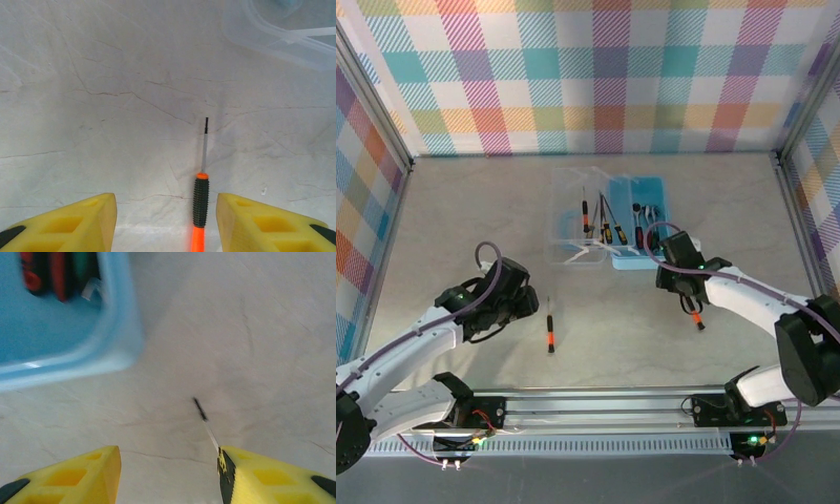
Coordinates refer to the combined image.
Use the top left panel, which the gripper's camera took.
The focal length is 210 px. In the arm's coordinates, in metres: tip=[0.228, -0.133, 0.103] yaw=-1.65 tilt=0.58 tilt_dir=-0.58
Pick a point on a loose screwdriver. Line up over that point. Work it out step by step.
Loose screwdriver: at (199, 201)
Where the gripper would land: (135, 173)
Offset right in the picture ≈ 0.054 m
Offset up in the picture ≈ -0.026 m
Picture right, in the arm's axes = (cos(yaw), sin(yaw)) = (cos(-1.65), sin(-1.65)) = (-0.079, -0.997)
Picture up, in the arm's axes = (-sin(yaw), cos(yaw)) = (0.997, -0.079)
Move = offset right × picture right + offset up × picture up = 0.054 × (-0.079, -0.997) + (-0.026) × (0.997, -0.079) = (-0.030, -0.052) m
New position = tip + move = (0.228, -0.133) + (-0.030, -0.052) = (0.198, -0.185) m
Distance to move = √((-0.030)² + (-0.052)²) = 0.060 m
Already lined up (within 0.02 m)? 0.060 ≥ 0.02, so no
